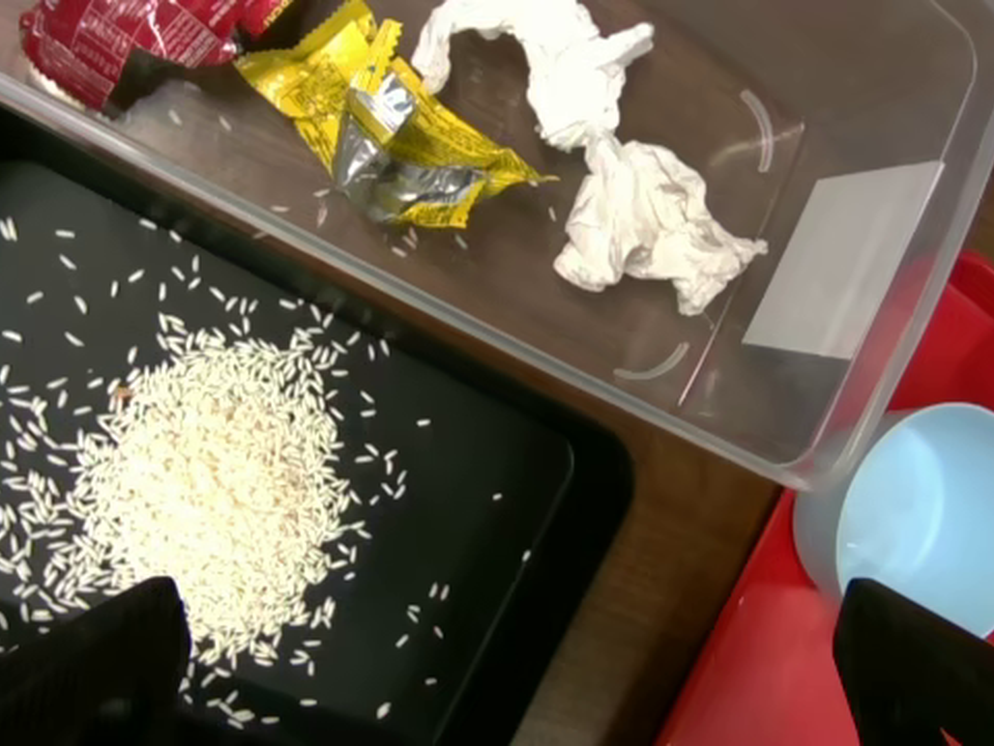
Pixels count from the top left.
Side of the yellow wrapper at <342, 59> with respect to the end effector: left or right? Left.
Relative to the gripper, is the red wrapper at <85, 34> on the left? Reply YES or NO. YES.
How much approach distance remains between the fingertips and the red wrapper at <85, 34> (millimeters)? Approx. 167 mm.
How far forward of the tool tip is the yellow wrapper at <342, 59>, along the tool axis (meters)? Approx. 0.198 m.
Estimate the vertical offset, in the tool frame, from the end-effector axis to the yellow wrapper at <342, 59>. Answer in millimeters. Up by 68 mm.
